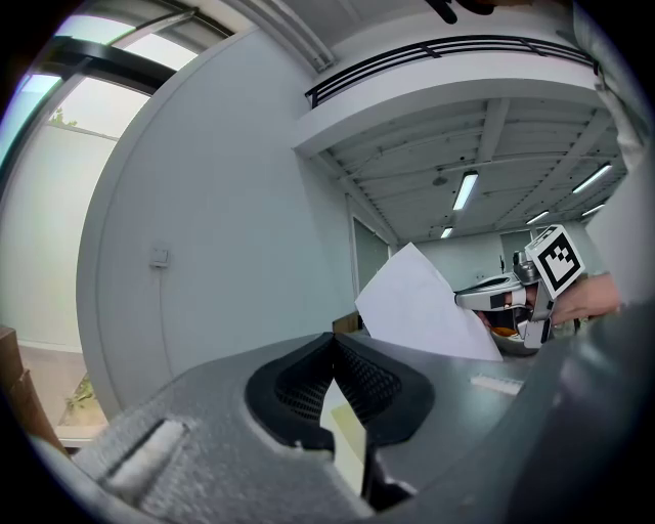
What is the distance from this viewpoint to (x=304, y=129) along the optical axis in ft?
4.067

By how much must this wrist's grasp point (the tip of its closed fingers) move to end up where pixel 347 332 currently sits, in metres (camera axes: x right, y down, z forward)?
(0.199, 0.783, 1.568)

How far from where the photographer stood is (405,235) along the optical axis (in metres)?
4.990

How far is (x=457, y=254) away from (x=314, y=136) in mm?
5450

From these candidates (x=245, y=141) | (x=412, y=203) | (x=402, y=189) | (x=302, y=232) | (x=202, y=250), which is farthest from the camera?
(x=412, y=203)

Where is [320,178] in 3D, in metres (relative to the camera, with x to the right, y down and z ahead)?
(-0.100, -0.940, 1.667)

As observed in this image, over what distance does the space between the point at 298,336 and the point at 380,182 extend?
7.926 ft

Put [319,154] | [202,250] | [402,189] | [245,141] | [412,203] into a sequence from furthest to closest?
[412,203] > [402,189] > [319,154] > [245,141] > [202,250]

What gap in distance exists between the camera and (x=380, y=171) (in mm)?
2011

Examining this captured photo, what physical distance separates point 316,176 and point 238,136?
3.058ft

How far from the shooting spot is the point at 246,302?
804mm

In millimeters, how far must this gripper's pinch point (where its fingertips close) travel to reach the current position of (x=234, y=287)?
842

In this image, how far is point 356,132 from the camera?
112.5cm

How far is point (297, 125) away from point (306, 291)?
1.689m

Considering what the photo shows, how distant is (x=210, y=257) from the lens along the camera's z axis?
2.195ft

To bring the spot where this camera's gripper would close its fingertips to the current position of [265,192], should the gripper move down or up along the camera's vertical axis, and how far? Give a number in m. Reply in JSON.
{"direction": "up", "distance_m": 0.527}

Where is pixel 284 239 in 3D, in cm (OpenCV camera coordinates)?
(-33.5, -14.5, 110.8)

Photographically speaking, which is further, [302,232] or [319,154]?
[319,154]

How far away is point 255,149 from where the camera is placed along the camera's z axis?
931mm

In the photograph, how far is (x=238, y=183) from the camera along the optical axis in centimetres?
82.7

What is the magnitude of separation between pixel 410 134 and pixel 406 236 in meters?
4.152

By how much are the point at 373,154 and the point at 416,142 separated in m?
0.539

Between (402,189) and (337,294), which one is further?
(402,189)

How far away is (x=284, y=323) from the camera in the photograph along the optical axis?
3.300 feet

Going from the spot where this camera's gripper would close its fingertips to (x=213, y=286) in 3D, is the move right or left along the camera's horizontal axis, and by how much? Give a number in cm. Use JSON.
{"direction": "left", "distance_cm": 59.1}

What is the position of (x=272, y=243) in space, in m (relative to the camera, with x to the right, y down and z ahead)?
(-0.389, -0.114, 1.020)

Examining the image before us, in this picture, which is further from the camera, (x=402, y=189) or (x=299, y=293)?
(x=402, y=189)
